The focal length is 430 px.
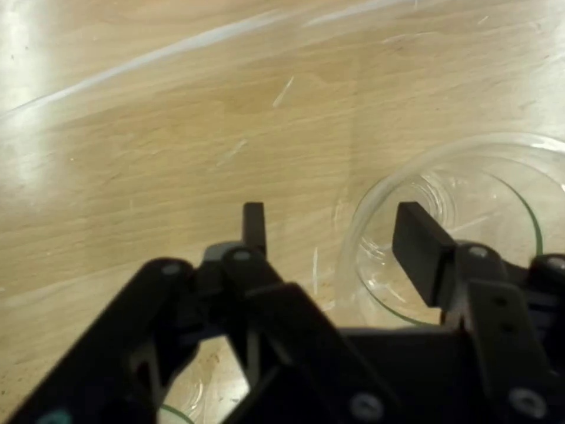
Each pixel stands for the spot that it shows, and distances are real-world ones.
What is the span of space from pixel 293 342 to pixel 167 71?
0.180 m

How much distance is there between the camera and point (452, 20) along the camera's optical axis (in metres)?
0.213

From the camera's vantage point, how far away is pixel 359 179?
22.4cm

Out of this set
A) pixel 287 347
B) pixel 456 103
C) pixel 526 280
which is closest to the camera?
pixel 287 347

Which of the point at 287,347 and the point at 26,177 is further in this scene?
the point at 26,177

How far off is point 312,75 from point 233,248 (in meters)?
0.125

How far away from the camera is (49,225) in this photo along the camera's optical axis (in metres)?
0.233

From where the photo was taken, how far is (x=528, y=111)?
0.217 meters

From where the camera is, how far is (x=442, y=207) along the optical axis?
22.4 centimetres

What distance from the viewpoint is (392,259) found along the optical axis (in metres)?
0.228

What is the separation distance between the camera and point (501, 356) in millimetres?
77

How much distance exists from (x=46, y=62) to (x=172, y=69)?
2.68 inches

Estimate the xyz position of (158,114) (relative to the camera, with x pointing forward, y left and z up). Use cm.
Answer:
(22.4, 6.5, 5.1)

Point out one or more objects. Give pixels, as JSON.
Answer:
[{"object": "cup", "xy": [175, 413]}]

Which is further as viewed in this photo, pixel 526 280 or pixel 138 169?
pixel 138 169

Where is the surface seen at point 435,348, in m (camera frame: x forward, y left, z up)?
(0.091, -0.032, -0.028)

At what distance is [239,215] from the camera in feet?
0.749

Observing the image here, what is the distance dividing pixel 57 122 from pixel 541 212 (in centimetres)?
25.4
